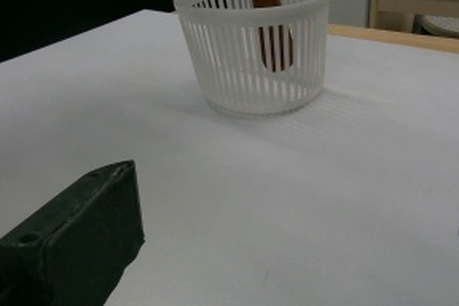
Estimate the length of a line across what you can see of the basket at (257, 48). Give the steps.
Actual size ≈ 12.3 cm
Edge pixels: (184, 36), (326, 39)
Size in pixels = √((326 − 184)² + (39 − 36)²) = 142 px
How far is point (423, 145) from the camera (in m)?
0.260
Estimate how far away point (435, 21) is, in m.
1.789
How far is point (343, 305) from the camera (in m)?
0.169
